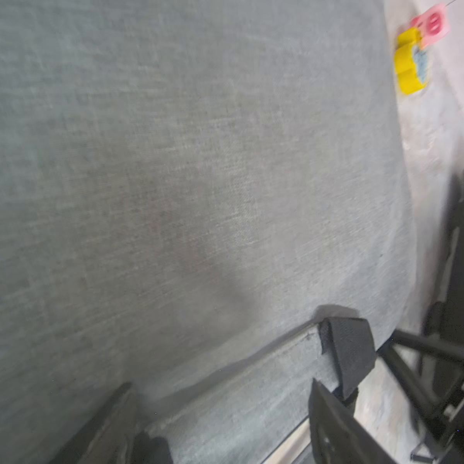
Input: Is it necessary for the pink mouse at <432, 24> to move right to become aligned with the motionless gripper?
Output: No
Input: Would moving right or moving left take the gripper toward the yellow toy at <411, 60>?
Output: Right
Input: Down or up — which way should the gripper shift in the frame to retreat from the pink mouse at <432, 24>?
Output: Down
